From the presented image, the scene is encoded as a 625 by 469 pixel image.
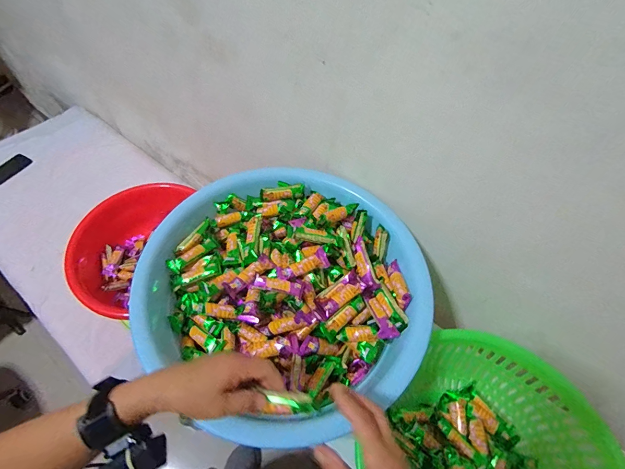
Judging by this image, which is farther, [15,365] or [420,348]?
[15,365]

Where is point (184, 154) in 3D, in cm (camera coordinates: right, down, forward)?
(-46.3, -28.8, 113.3)

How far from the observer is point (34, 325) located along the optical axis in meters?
1.436

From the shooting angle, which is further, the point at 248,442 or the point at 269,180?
the point at 269,180

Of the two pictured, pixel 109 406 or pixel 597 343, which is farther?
pixel 597 343

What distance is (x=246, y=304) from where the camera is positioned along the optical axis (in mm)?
522

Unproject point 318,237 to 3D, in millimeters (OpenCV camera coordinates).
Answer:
(7, 4, 557)

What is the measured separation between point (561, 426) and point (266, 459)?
1.040 m

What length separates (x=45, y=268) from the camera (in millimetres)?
999

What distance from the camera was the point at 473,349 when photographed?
0.578 meters

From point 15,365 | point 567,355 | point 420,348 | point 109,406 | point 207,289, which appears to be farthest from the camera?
point 15,365

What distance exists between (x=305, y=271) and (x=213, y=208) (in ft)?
0.714

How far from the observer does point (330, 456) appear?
1.103 ft

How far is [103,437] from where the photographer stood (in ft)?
1.017

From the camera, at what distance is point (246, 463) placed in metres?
1.195

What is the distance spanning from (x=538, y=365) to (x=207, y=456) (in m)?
1.141

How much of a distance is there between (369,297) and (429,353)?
0.473ft

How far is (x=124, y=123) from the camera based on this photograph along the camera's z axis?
53.22 inches

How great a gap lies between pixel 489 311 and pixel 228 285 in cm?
49.5

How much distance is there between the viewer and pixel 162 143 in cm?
118.1

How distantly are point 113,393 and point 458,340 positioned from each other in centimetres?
50.2

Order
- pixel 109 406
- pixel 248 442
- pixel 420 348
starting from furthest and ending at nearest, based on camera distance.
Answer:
pixel 420 348, pixel 248 442, pixel 109 406

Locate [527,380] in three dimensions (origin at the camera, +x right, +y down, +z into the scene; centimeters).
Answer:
(34.3, 23.4, 56.1)
